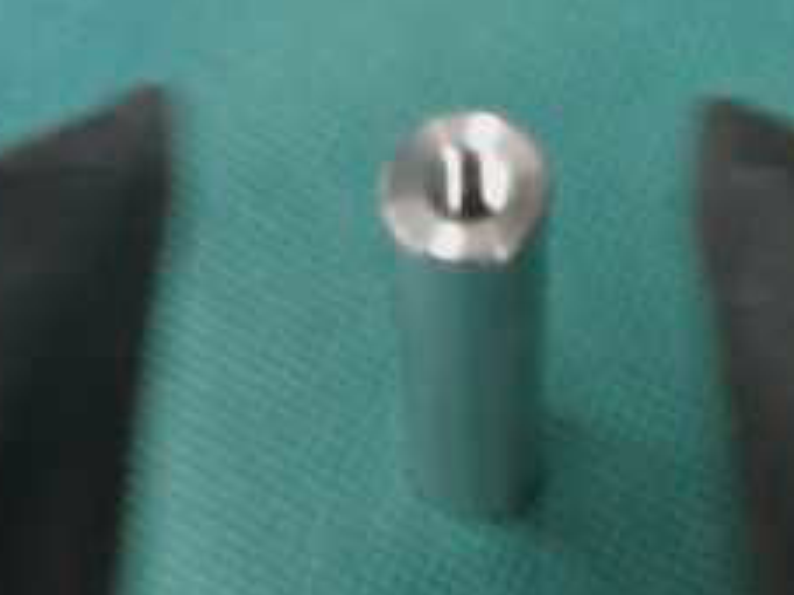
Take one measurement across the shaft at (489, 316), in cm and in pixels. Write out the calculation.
Real span ≈ 1.0 cm
Opposite edges: (397, 316), (543, 316)
Apparent span = 543 - 397 = 146 px
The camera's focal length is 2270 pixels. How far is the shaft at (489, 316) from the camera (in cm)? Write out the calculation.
Depth = focal length * real span / apparent span = 2270 * 1.0 / 146 = 15.5 cm
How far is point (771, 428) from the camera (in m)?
0.137
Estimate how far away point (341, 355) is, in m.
0.199
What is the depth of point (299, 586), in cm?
18.8
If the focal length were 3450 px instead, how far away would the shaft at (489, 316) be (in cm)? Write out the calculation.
Depth = focal length * real span / apparent span = 3450 * 1.0 / 146 = 23.6 cm
